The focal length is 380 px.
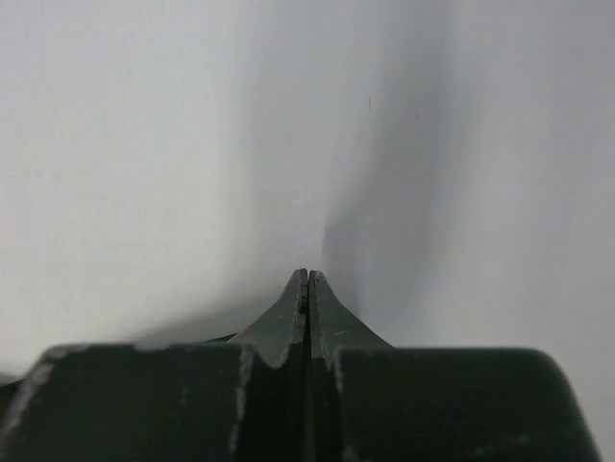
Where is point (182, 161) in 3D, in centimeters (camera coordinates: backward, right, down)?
(-18.8, -6.5, -3.6)

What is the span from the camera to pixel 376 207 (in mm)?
164

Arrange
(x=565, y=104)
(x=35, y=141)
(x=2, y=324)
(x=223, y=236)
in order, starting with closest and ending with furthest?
(x=565, y=104)
(x=223, y=236)
(x=35, y=141)
(x=2, y=324)

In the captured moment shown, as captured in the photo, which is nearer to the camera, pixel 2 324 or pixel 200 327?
pixel 200 327

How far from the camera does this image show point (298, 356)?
7.0cm

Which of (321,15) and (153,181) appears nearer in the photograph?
(321,15)

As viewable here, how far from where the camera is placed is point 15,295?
0.808 ft

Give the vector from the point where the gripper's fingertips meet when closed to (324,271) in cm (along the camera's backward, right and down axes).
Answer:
(-2.7, 0.7, 0.1)

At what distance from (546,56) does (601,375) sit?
0.417 feet

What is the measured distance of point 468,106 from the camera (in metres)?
0.145

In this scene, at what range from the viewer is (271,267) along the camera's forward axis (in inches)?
7.26

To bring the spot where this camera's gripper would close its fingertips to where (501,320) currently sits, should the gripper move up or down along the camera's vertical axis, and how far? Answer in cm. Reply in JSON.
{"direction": "down", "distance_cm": 2.0}

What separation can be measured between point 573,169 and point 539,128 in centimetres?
2.0

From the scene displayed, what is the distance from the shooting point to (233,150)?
0.178 meters

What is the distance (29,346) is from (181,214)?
16.2 cm

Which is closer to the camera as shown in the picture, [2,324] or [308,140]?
[308,140]

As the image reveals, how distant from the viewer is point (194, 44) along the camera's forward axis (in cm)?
17.4

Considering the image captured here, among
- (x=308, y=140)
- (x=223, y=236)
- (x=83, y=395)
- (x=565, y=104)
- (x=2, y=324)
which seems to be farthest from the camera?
(x=2, y=324)

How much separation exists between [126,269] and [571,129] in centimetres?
22.3

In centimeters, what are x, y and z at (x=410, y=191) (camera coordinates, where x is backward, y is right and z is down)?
(-15.8, 4.2, -1.8)

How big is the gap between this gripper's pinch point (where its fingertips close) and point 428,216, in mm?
56

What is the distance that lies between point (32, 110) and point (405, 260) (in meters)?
0.220

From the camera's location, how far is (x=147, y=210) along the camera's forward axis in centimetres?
20.0

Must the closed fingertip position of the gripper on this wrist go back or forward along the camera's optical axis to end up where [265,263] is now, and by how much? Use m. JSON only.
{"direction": "forward", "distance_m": 0.035}

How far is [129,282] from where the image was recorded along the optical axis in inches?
8.42

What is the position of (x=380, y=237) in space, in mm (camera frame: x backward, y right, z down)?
(-166, 30, 2)
